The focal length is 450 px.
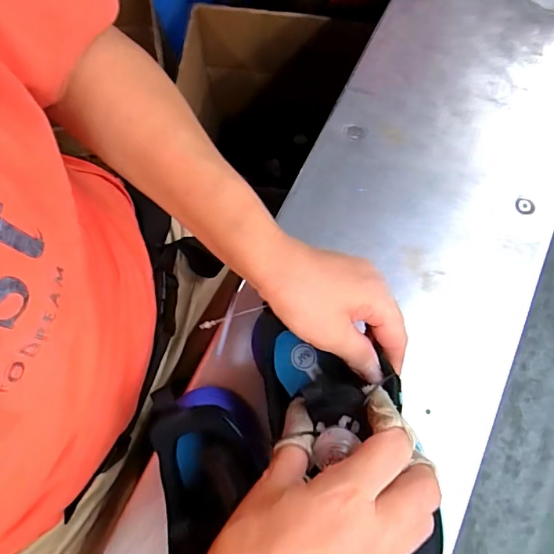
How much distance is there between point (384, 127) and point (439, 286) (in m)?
0.167

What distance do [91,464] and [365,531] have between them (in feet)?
0.729

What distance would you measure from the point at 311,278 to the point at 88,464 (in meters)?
0.222

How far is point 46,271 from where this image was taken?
20.8 cm

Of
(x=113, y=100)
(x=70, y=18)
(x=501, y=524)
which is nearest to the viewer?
(x=70, y=18)

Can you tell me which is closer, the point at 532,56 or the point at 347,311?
the point at 347,311

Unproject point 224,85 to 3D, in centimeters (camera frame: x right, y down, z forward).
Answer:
(-11.1, -40.9, 92.0)

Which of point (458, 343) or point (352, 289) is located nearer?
point (352, 289)

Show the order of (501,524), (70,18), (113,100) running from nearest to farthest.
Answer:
(70,18), (113,100), (501,524)

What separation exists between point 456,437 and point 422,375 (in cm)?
5.5

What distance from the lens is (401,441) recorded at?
237 mm

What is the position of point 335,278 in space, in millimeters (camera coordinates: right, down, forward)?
(36, 0, 272)

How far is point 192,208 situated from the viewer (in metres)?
0.277

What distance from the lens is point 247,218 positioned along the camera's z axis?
0.265 m

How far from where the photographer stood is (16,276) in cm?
19.0

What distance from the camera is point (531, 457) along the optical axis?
380 mm

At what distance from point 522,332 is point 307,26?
0.607 metres

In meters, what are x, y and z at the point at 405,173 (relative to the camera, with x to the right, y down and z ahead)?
(0.126, -0.101, 0.420)

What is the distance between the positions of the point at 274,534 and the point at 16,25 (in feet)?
0.837

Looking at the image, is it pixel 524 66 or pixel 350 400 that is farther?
pixel 524 66

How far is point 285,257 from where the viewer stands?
264mm

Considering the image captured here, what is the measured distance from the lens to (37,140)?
0.680 feet

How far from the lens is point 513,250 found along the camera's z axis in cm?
40.4
